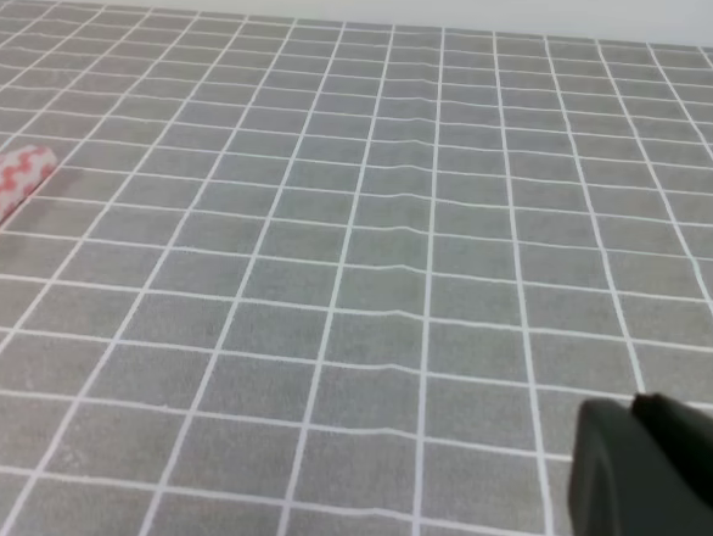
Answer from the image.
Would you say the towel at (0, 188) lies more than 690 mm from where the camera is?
Nope.

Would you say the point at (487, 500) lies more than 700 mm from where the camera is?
Nope.

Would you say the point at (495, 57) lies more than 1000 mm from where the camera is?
Nope.

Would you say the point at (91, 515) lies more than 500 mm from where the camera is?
Nope.

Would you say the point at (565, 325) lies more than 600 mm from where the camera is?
Nope.

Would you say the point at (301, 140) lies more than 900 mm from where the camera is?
Nope.

